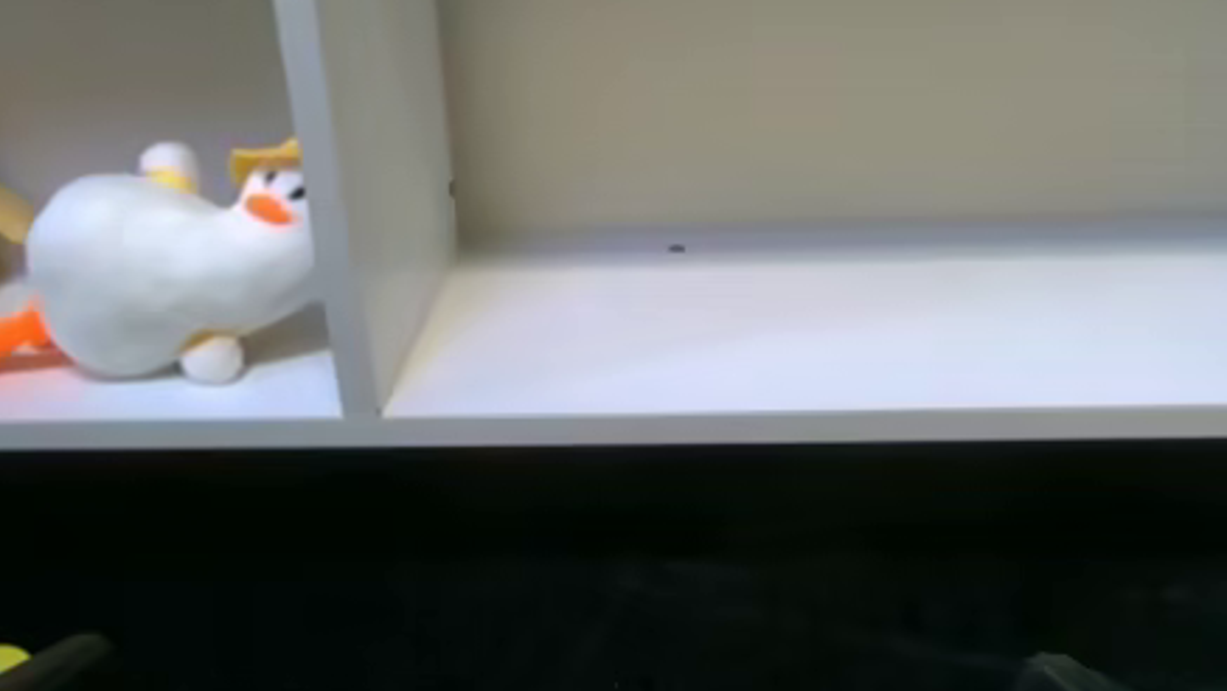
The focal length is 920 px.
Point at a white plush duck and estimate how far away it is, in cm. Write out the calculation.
Position in the image: (169, 271)
Edge pixels: (108, 176), (112, 376)
Size in pixels = sqrt((112 - 108)^2 + (376 - 176)^2) = 200 px
Physical size: about 7.3 cm
Depth = focal length * physical size / size in pixels = 920 * 7.3 / 200 = 33.6 cm
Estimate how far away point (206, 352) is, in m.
0.335
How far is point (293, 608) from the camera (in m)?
0.357
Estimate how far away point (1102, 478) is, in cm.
39.0
